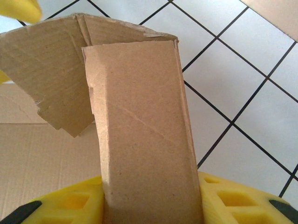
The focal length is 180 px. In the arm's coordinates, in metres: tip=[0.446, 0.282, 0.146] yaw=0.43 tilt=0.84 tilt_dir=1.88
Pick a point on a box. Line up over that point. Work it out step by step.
Box: pixel (139, 125)
Spot straight below the gripper: (153, 181)
Error right in the image: about -0.009 m
Error up in the image: about 0.021 m
Image right, in the arm's axes = (cos(yaw), sin(yaw)) = (cos(0.43), sin(0.43)) = (0.909, 0.417)
Image up, in the arm's axes = (-sin(yaw), cos(yaw)) = (-0.417, 0.909)
Move = error right * image right + error up * image up = -0.009 * (0.909, 0.417) + 0.021 * (-0.417, 0.909) = (-0.017, 0.015) m
New position = tip + move = (0.446, 0.282) + (-0.017, 0.015) = (0.429, 0.297) m
Distance to move = sqrt((-0.017)^2 + 0.015^2) = 0.023 m
Already lined up (within 0.02 m)? 0.023 >= 0.02, so no
